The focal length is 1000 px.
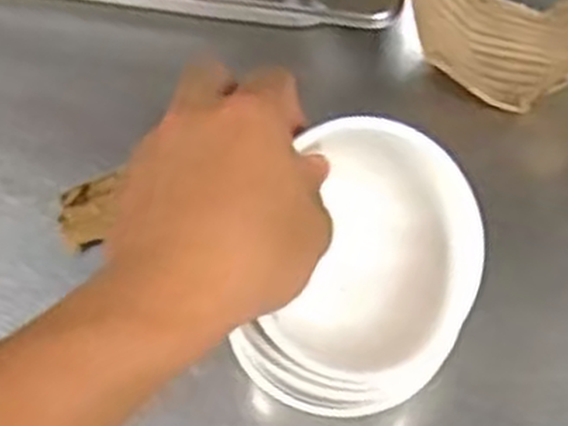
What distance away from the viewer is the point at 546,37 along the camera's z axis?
0.61m

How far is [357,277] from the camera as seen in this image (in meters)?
0.47

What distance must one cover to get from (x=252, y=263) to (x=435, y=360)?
0.14 m

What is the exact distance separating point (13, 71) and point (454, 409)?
33.8 centimetres

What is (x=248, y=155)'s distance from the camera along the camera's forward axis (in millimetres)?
380

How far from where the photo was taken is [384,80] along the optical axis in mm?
635

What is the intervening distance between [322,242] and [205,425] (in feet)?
0.53

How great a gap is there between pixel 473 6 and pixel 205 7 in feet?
0.55

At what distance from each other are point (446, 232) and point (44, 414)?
0.21m

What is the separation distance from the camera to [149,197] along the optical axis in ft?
1.23

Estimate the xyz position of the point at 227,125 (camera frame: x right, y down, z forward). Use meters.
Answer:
(-0.022, -0.034, 0.390)

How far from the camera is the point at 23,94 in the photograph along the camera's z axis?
62.0 centimetres

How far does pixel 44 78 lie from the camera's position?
0.63 m

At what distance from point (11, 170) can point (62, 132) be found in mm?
39

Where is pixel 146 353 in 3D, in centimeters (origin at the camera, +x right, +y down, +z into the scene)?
(-4.4, 4.6, 33.0)

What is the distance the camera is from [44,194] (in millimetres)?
598

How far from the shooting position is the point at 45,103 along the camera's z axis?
0.62m

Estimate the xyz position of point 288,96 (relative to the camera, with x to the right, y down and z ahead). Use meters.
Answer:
(0.002, -0.050, 0.429)
